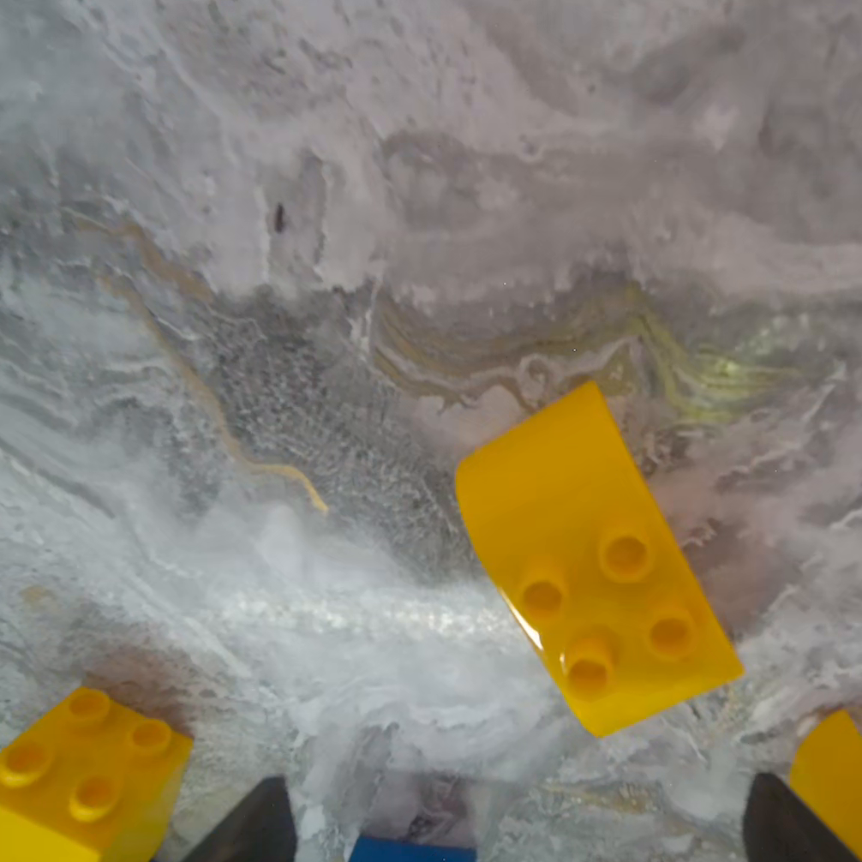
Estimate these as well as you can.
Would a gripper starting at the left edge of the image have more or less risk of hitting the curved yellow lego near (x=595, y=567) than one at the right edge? less
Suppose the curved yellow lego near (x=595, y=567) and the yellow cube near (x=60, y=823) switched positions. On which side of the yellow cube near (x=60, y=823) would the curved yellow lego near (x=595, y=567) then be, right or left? left
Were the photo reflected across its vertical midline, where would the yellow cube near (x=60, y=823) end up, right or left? right
